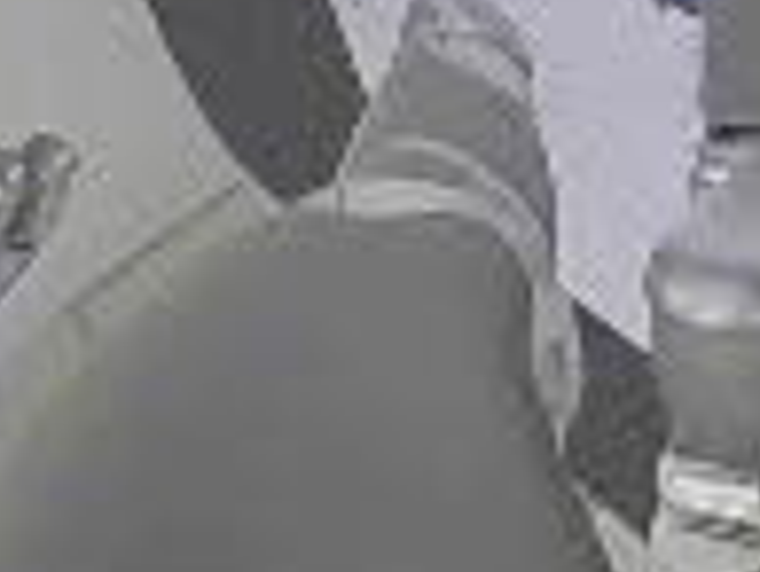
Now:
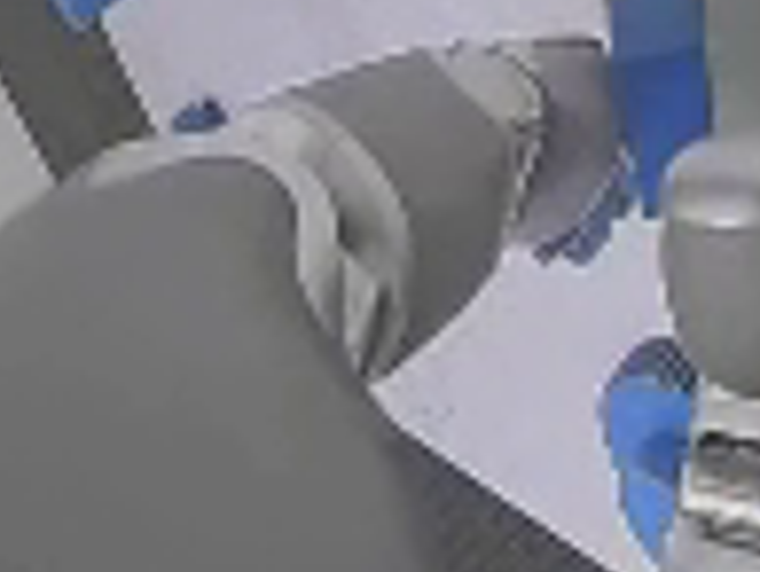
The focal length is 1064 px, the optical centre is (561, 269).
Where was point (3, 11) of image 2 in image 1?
out of view
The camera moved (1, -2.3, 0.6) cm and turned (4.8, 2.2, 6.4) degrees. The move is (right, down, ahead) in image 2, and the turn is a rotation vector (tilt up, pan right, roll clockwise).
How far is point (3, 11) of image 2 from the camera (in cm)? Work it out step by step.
Same point in image 1: out of view, so can't triangulate
Estimated depth ≈ 47.1 cm
